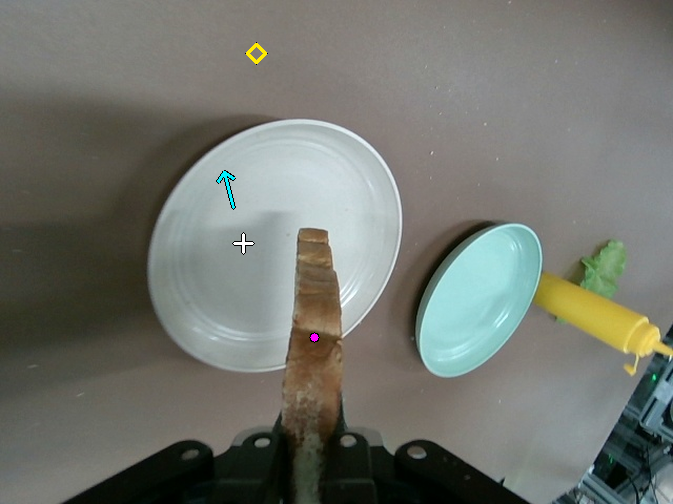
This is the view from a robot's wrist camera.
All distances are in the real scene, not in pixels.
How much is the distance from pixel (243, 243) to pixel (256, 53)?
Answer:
Around 12.7 centimeters
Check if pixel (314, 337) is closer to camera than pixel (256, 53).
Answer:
Yes
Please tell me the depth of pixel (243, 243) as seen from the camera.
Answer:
Around 29.8 centimeters
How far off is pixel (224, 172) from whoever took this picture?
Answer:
Around 26.5 centimeters
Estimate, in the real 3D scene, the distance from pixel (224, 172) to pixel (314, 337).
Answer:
Around 16.9 centimeters
